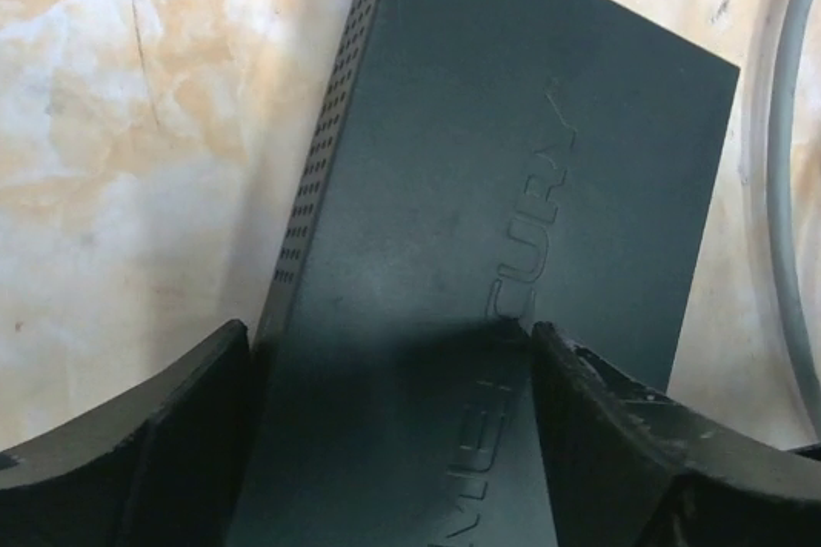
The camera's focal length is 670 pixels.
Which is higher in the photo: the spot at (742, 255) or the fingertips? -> In the photo, the spot at (742, 255) appears higher than the fingertips.
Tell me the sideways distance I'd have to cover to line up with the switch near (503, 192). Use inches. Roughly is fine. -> Taken left-right from the claw, the switch near (503, 192) is located 1 in right.
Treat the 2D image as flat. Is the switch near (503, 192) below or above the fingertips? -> In the 2D image, the switch near (503, 192) is above the fingertips.
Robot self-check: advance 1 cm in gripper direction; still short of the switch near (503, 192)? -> yes
